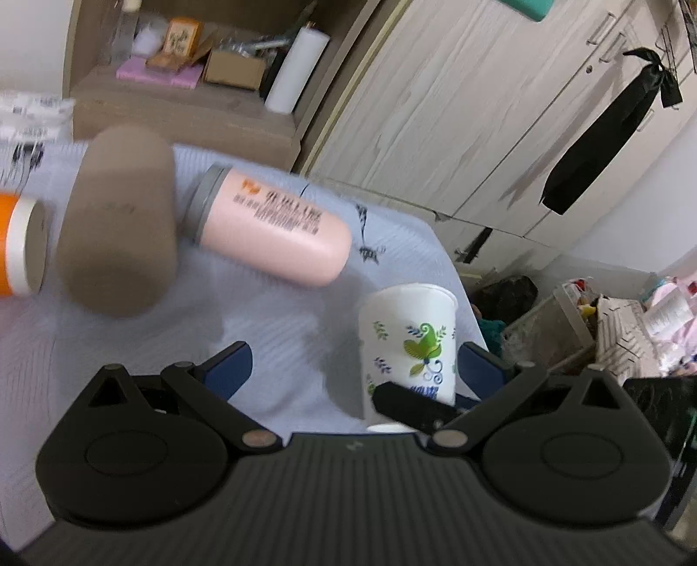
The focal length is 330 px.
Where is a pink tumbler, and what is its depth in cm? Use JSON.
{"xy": [262, 227], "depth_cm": 20.4}
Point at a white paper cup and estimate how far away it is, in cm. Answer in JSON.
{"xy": [405, 323], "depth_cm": 18.1}
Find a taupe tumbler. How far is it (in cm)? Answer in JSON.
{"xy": [117, 242], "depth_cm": 12.7}
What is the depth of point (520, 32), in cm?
39.7
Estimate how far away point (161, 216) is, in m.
0.16
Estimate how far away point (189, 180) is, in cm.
23.8
